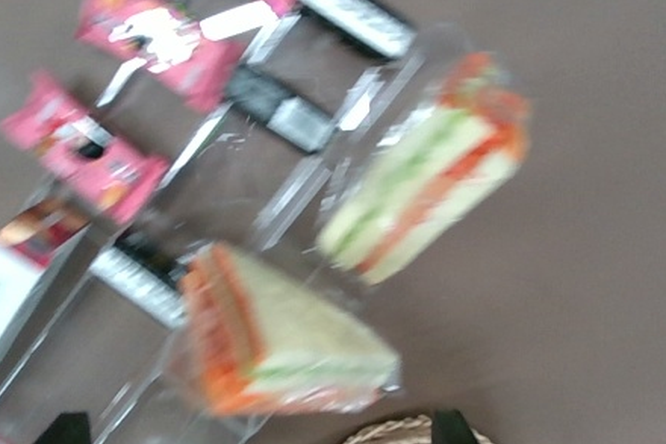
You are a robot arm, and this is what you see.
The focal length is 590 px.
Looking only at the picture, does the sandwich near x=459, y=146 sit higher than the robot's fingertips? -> yes
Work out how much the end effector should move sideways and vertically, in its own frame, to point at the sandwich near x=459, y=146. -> 7.9 cm right, then 7.0 cm up
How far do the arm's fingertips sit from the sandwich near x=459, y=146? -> 15.7 cm
